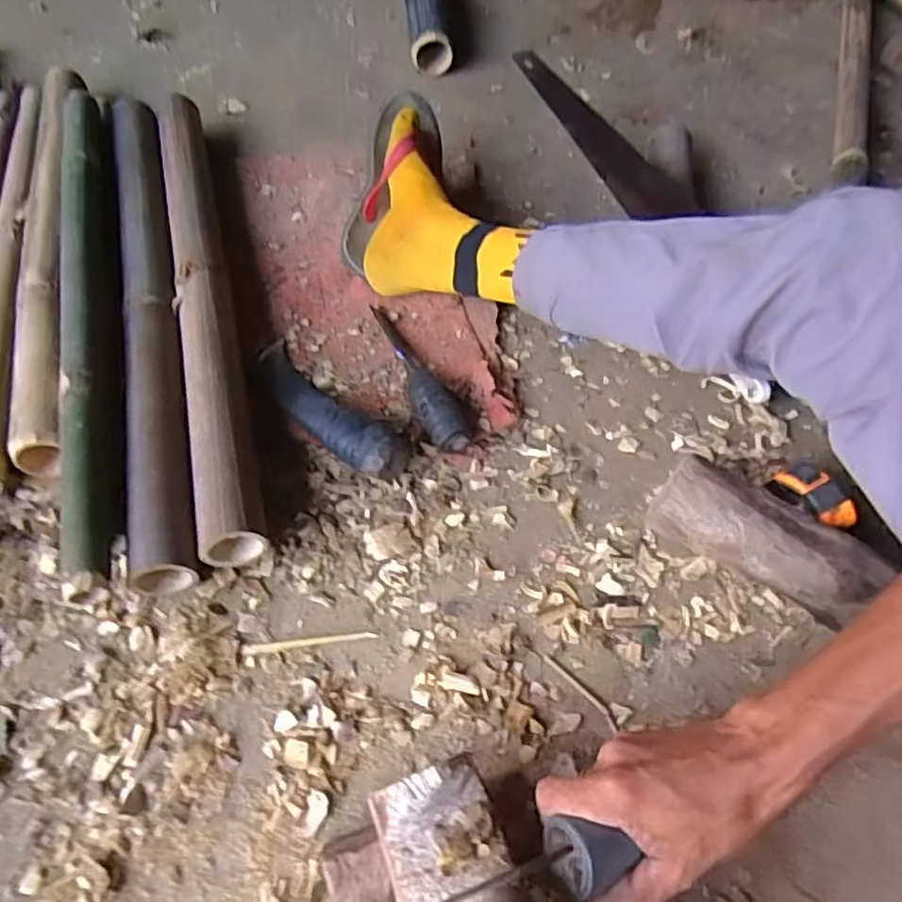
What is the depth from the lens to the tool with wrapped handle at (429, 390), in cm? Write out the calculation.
Edge pixels: (370, 306), (469, 454)
Physical size across the view ≈ 17.0 cm
Apparent size = √((469 - 370)² + (454 - 306)²) = 178 px
Focal length ≈ 680 px
Depth = focal length · physical size / apparent size = 680 · 17.0 / 178 = 64.9 cm
